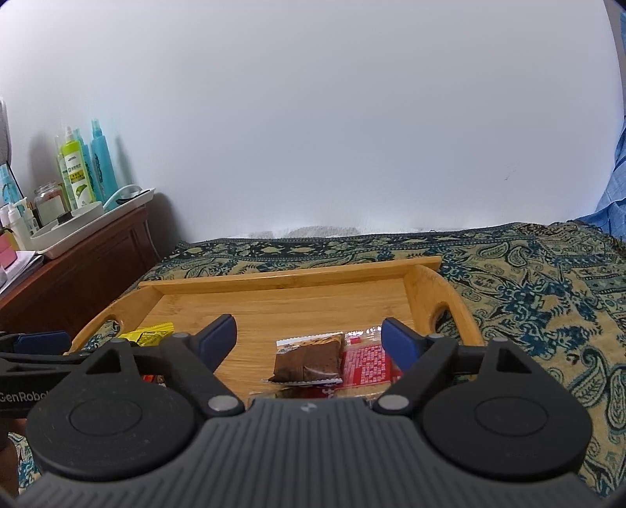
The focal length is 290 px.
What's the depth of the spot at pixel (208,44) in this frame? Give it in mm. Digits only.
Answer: 416
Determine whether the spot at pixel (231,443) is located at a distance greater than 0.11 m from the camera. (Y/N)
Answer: N
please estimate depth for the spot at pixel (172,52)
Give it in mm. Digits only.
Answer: 430
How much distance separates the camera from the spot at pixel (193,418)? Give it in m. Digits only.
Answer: 0.050
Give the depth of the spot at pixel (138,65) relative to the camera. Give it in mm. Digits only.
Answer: 451
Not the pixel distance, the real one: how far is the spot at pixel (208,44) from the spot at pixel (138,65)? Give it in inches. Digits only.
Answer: 7.2
